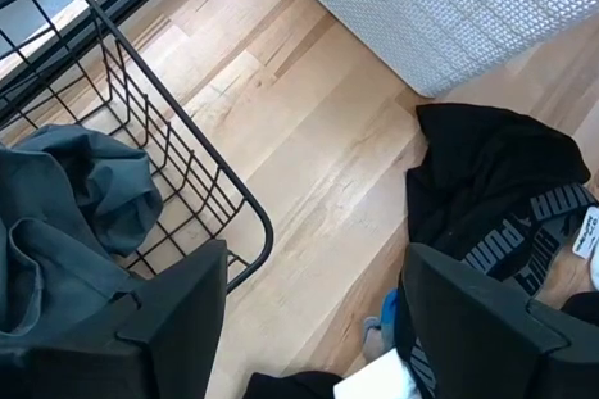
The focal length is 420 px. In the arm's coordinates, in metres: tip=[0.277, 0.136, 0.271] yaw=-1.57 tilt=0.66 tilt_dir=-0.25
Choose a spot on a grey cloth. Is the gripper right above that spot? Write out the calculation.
Grey cloth: pixel (48, 204)
Going straight down, the gripper lands at: (236, 302)
Offset right in the image ≈ -0.127 m
Offset up in the image ≈ 0.055 m
Image right, in the arm's axes = (cos(yaw), sin(yaw)) = (cos(-1.57), sin(-1.57)) = (0.001, -1.000)
Image up, in the arm's axes = (-sin(yaw), cos(yaw)) = (1.000, 0.001)
Move = offset right × image right + offset up × image up = -0.127 × (0.001, -1.000) + 0.055 × (1.000, 0.001) = (0.055, 0.127) m
Target = tip + move = (0.277, 0.136) + (0.055, 0.127) = (0.332, 0.263) m
Length of the move = √(0.055² + 0.127²) = 0.138 m
Lined up (within 0.02 m)? 0.138 ≥ 0.02, so no
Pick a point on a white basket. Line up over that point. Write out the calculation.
White basket: pixel (447, 17)
Going straight down, the gripper lands at: (236, 302)
Offset right in the image ≈ 0.142 m
Offset up in the image ≈ 0.206 m
Image right, in the arm's axes = (cos(yaw), sin(yaw)) = (cos(-1.57), sin(-1.57)) = (0.001, -1.000)
Image up, in the arm's axes = (-sin(yaw), cos(yaw)) = (1.000, 0.001)
Move = offset right × image right + offset up × image up = 0.142 × (0.001, -1.000) + 0.206 × (1.000, 0.001) = (0.206, -0.142) m
Target = tip + move = (0.277, 0.136) + (0.206, -0.142) = (0.483, -0.006) m
Length of the move = √(0.206² + (-0.142)²) = 0.250 m
Already lined up (within 0.02 m)? 0.250 ≥ 0.02, so no
